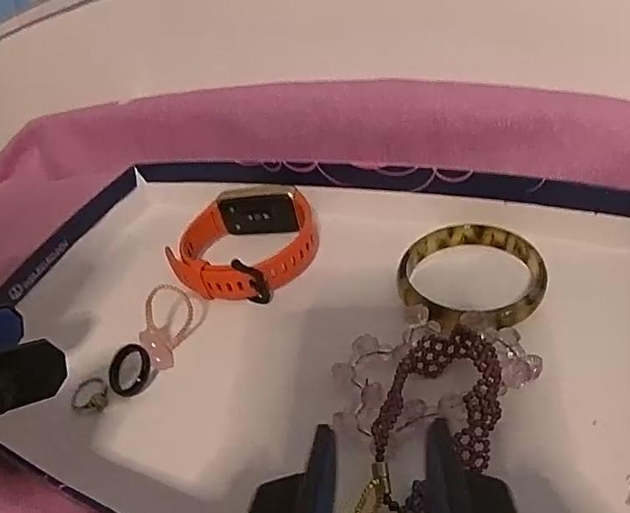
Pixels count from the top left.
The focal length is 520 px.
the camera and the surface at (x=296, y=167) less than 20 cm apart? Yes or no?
no
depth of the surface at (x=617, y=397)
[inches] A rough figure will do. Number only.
6
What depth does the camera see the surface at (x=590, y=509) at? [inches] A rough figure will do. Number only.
5
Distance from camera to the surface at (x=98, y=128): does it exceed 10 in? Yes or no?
yes
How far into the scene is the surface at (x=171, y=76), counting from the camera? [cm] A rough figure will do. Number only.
38
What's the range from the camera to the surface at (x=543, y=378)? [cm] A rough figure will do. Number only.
16
